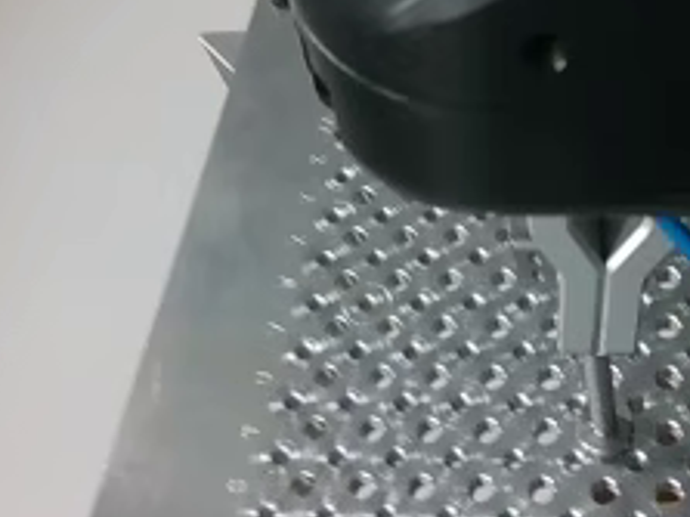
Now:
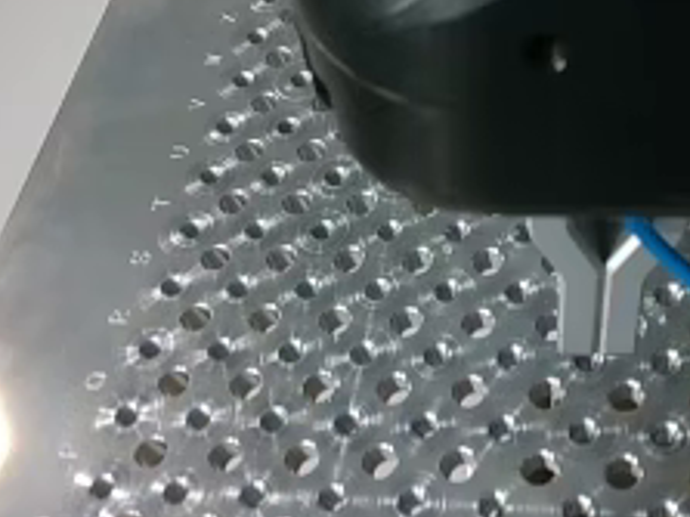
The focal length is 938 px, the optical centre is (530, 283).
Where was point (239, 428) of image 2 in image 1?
out of view
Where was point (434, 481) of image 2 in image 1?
out of view
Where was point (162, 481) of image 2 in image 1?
out of view
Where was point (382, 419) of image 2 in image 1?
out of view
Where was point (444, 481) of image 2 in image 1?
out of view
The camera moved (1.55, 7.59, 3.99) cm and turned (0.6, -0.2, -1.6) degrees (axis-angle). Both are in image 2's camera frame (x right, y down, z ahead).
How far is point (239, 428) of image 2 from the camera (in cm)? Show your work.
Match in image 1: out of view, so can't triangulate
Depth by eye ≈ 24.3 cm
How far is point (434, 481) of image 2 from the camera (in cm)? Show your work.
Match in image 1: out of view, so can't triangulate
Depth by eye ≈ 22.8 cm
